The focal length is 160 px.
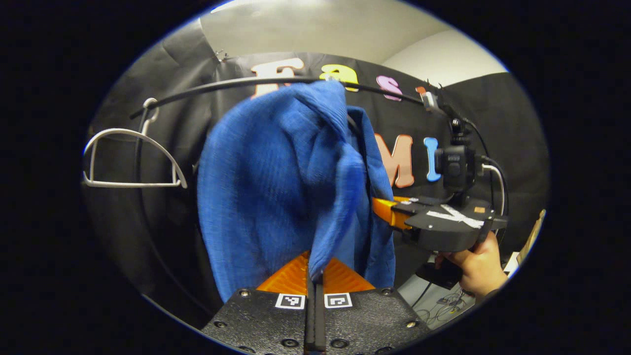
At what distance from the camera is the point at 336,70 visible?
635 millimetres

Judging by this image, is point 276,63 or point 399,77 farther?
point 399,77

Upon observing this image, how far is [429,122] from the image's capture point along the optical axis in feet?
2.290

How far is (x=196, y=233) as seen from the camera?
466 millimetres

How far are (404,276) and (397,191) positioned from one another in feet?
2.206

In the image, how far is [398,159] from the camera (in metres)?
0.664

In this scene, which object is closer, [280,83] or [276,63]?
[280,83]

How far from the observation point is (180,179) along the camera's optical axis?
0.925 feet

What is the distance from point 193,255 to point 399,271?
3.477ft

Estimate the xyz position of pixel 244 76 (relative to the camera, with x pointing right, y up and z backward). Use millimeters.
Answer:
(-355, 590, -571)

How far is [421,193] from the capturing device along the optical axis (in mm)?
696

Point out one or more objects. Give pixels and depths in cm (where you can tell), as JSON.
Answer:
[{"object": "blue ribbed garment", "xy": [276, 182]}, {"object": "empty white hanger", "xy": [130, 160]}, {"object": "dark rail", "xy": [207, 88], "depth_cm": 17.0}]

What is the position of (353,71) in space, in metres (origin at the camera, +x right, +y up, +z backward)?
(0.210, 0.669, -0.648)

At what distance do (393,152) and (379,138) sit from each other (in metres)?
0.098

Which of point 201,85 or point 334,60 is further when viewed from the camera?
point 334,60

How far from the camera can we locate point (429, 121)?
0.699 meters

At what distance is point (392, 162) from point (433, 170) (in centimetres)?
31.0

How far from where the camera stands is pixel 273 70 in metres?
0.581
